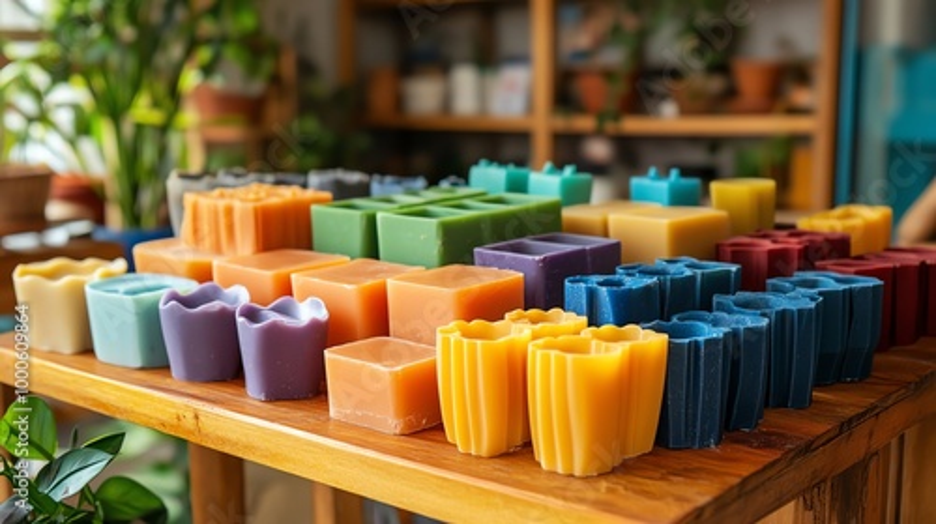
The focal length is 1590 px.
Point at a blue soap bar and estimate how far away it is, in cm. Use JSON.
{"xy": [693, 384], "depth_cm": 90.4}
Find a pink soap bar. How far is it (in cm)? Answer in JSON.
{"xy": [270, 272], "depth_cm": 105.9}
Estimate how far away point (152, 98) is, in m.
2.24
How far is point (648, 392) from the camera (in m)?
0.89
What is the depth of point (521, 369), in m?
0.91
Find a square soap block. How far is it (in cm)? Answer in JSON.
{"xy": [249, 218], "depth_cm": 112.4}
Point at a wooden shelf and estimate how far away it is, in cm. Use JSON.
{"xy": [691, 126], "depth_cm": 234.2}
